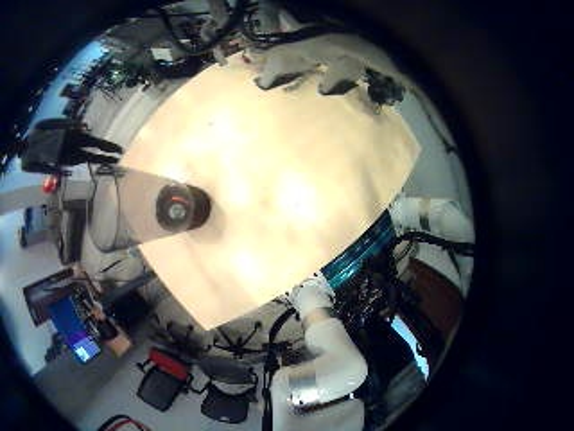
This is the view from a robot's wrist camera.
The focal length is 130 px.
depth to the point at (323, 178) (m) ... 0.28
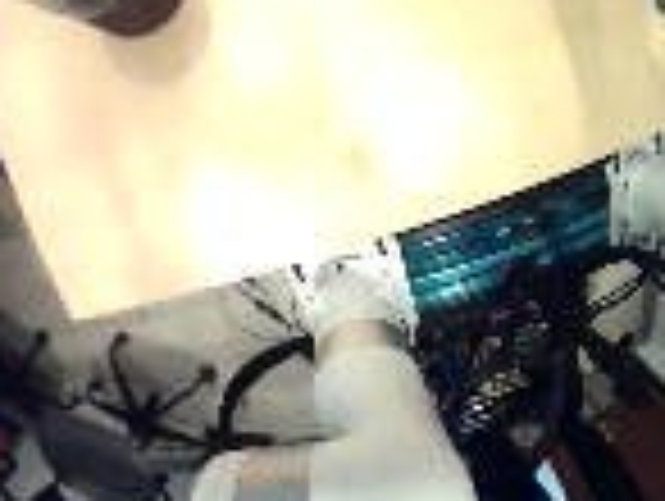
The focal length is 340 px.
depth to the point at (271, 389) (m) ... 1.35
